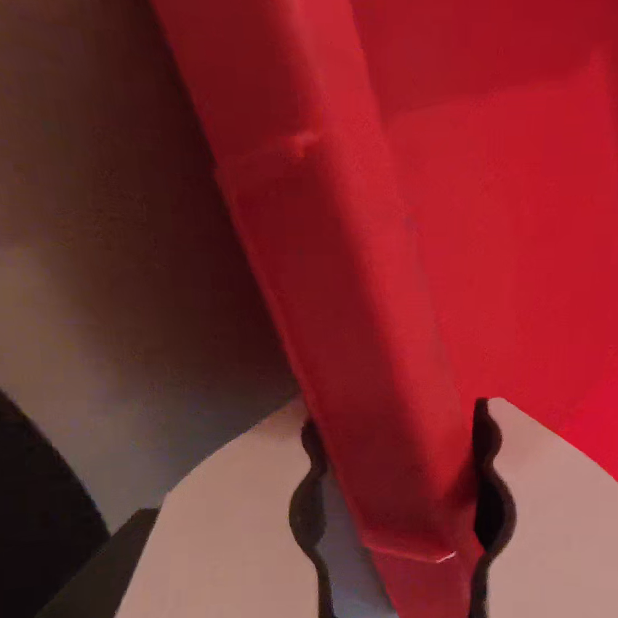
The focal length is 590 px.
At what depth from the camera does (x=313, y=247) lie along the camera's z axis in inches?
3.91

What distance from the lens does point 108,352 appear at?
120 millimetres

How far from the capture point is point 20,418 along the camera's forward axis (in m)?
0.09

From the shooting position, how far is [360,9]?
169 millimetres

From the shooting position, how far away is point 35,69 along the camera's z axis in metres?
0.12

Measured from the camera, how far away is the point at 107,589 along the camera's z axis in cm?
7.8

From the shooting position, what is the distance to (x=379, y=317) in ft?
0.32

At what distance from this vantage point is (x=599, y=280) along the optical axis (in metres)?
0.27
